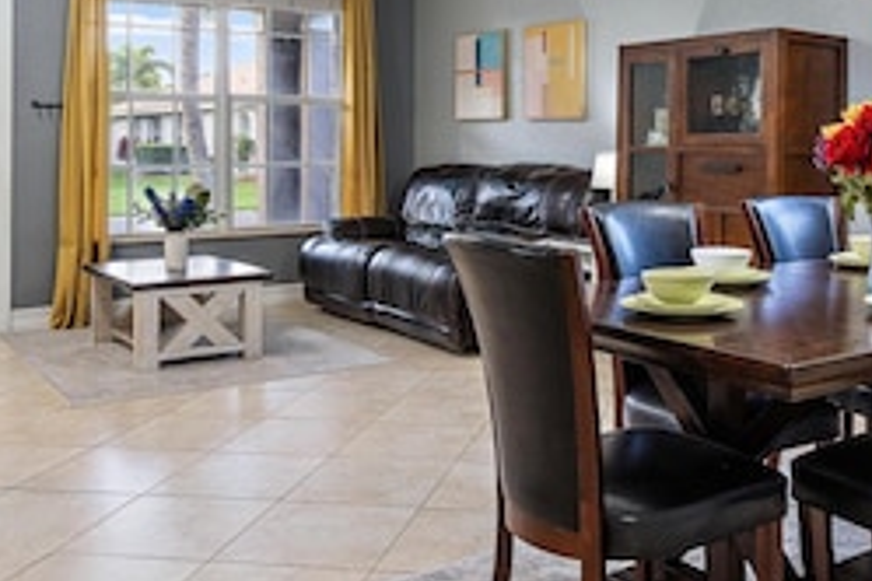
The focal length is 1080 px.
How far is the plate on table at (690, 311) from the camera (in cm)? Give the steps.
Endpoints: (619, 305), (746, 308)
True size ≈ 25.1 cm
Size in the image = √((746 − 619)² + (308 − 305)²) = 127 px
Depth = focal length × true size ÷ size in the image = 1080 × 25.1 ÷ 127 = 213.4 cm
